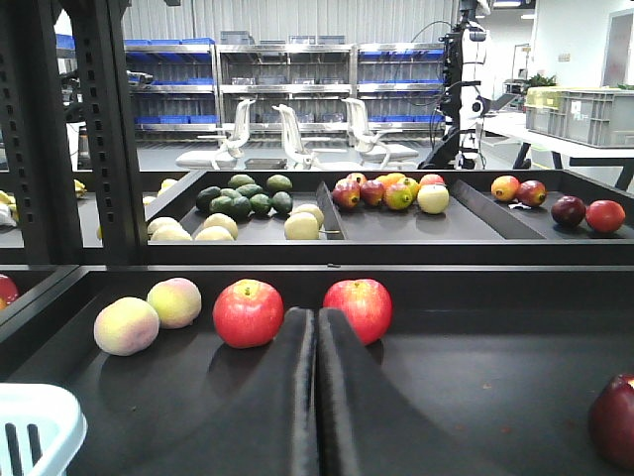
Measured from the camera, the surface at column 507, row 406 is 0.569 m away.
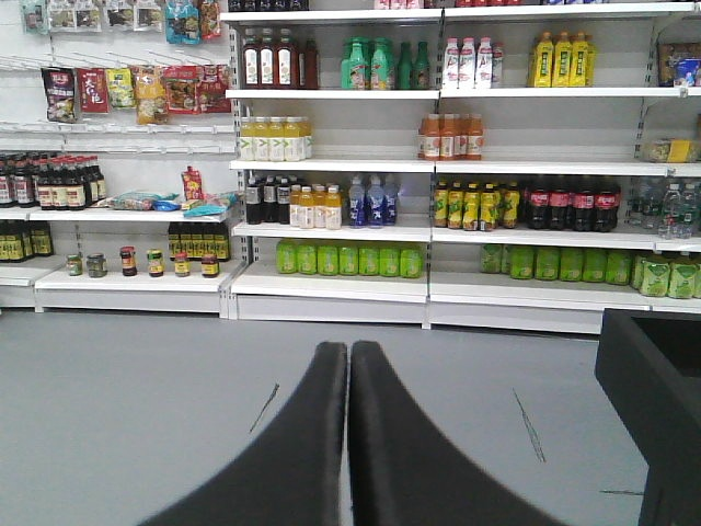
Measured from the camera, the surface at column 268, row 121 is 2.322 m away.
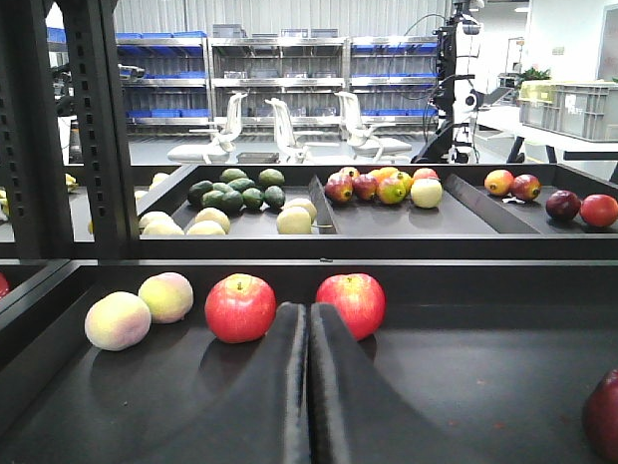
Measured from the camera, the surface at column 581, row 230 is 1.150 m away.
